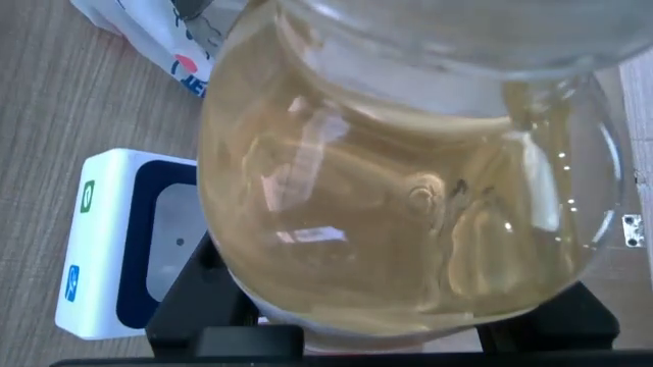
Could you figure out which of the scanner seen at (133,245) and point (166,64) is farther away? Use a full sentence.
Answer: Out of the scanner seen at (133,245) and point (166,64), the one further from the camera is point (166,64).
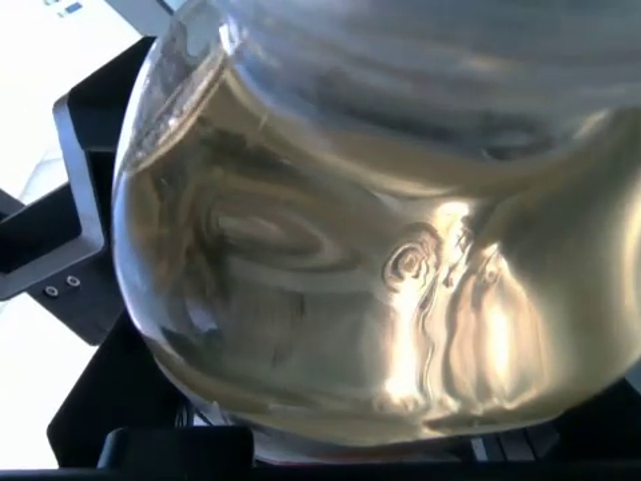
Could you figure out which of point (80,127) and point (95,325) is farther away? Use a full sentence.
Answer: Out of point (80,127) and point (95,325), the one further from the camera is point (95,325).
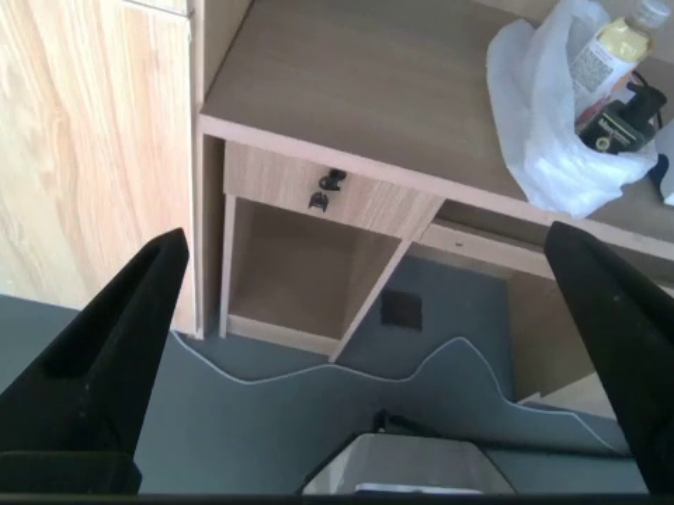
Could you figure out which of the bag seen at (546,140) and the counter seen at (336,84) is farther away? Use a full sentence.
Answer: Out of the bag seen at (546,140) and the counter seen at (336,84), the one further from the camera is the counter.
